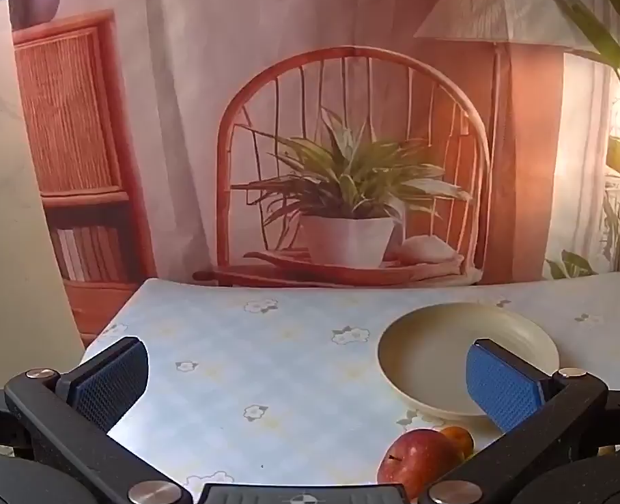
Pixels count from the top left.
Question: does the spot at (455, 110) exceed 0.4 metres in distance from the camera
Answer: Yes.

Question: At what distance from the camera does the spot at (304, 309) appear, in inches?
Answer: It's 25.8 inches away.

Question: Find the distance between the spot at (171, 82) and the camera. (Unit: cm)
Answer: Close to 68.7 centimetres.

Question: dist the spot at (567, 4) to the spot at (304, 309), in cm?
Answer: The distance is about 56.3 centimetres.

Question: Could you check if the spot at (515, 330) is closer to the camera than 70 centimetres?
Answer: Yes.

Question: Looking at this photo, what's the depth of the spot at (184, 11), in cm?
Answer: It's about 63.9 centimetres away.

